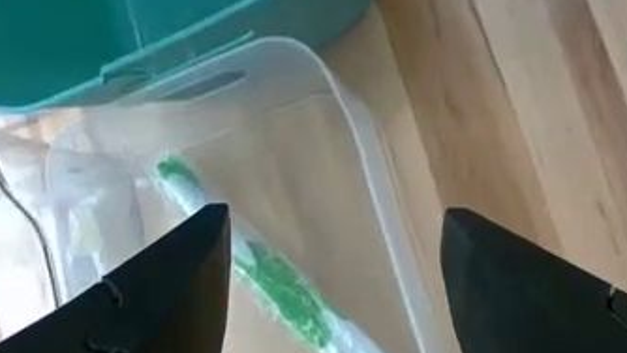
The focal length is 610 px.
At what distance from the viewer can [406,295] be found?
304 millimetres

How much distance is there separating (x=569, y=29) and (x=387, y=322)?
163 mm

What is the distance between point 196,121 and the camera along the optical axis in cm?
33.9

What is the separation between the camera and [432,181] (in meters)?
0.297

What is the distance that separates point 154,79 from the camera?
24.4 centimetres

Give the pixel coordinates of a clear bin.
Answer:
(383, 201)

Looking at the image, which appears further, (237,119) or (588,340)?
(237,119)

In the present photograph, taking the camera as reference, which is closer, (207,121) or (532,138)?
(532,138)

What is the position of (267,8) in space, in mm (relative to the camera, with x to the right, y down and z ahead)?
(-16, -59, 209)

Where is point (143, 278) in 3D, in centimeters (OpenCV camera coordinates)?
(-2.1, 1.3, 7.6)

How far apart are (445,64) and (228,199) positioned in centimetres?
13.5

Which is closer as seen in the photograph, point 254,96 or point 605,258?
point 605,258

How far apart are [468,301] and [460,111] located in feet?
0.686

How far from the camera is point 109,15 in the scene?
13.27 inches

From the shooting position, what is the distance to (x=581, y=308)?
0.233ft

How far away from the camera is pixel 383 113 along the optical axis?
1.000ft

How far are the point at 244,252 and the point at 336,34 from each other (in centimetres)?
11.8

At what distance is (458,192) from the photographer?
0.294 metres
